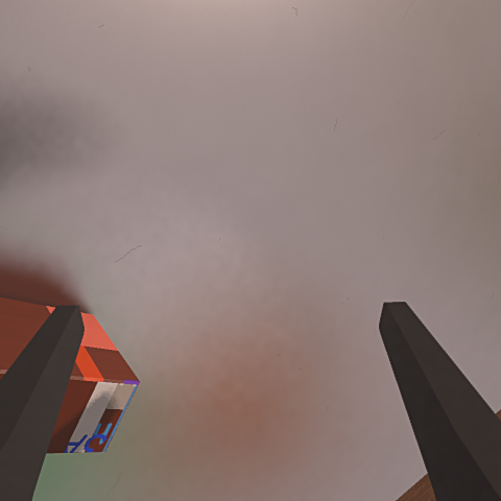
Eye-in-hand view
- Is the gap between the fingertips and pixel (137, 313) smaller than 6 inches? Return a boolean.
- True
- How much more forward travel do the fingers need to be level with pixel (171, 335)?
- 3.1 inches
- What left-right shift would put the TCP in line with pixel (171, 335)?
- Left: 1.1 inches
